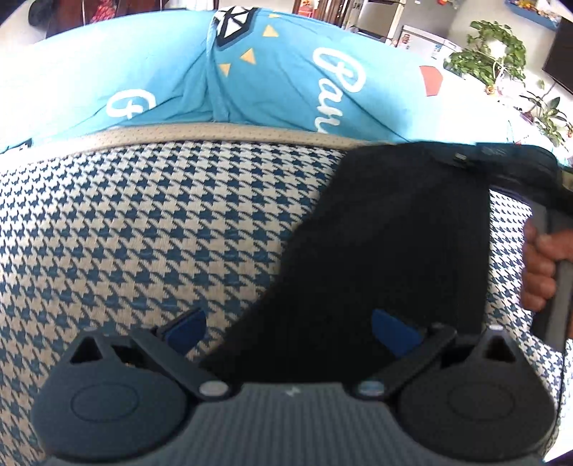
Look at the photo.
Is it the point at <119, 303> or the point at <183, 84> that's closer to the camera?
The point at <119, 303>
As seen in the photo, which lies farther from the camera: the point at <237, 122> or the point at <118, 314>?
The point at <237, 122>
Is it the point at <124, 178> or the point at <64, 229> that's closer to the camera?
The point at <64, 229>
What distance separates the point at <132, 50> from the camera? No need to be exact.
228 mm
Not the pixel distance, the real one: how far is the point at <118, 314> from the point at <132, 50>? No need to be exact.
323 mm
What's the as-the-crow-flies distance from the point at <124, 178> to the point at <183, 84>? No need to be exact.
145 mm
